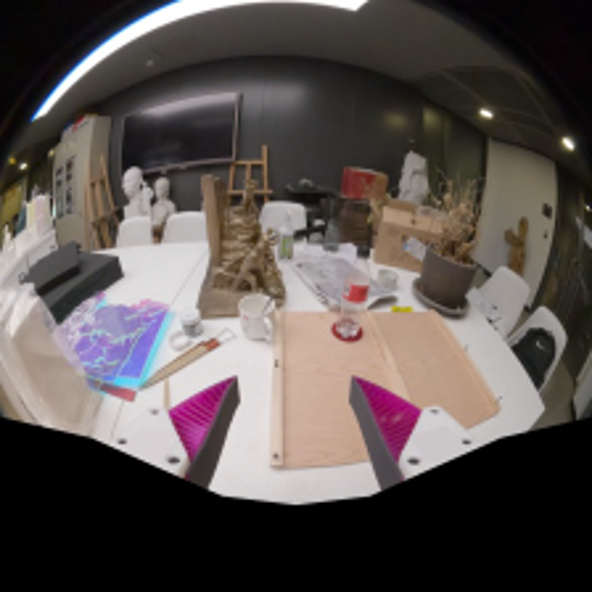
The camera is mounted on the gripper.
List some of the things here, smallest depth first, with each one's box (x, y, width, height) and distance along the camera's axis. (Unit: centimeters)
clear bottle with red cap: [333, 246, 37, 95], 50.5 cm
small glass jar: [180, 309, 24, 29], 53.8 cm
wooden drawing board: [272, 312, 228, 156], 54.0 cm
white mug: [238, 293, 37, 48], 60.2 cm
brown sculpture: [198, 174, 87, 143], 65.9 cm
cardboard box: [373, 201, 68, 71], 93.8 cm
white chair: [161, 211, 45, 32], 143.1 cm
white chair: [116, 217, 37, 31], 149.3 cm
wall-mounted television: [122, 92, 118, 82], 174.5 cm
white chair: [259, 201, 48, 32], 182.0 cm
cardboard box: [341, 166, 47, 35], 197.4 cm

